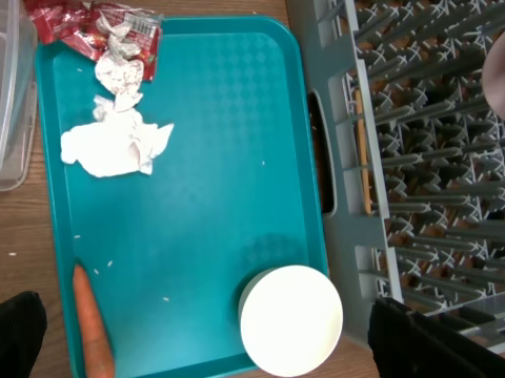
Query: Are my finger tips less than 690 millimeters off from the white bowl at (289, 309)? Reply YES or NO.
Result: YES.
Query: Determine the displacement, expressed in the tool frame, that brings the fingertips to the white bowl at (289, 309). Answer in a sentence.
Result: It's 87 millimeters right, 205 millimeters down and 203 millimeters forward.
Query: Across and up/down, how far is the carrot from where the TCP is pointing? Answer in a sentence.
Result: That's 112 millimeters left and 234 millimeters down.
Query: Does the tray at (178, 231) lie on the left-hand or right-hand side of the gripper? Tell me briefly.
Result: The tray at (178, 231)? left.
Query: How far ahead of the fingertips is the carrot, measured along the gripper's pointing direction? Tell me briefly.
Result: Around 164 millimeters forward.
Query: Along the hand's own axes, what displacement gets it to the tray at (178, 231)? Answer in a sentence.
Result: In the end effector's own frame, reaching the tray at (178, 231) takes a move of 35 millimeters left, 142 millimeters down and 259 millimeters forward.
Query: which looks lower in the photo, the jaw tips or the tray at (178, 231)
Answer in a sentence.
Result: In the photo, the jaw tips appear lower than the tray at (178, 231).
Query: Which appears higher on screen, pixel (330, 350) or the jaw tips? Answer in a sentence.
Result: The jaw tips are higher in the picture.
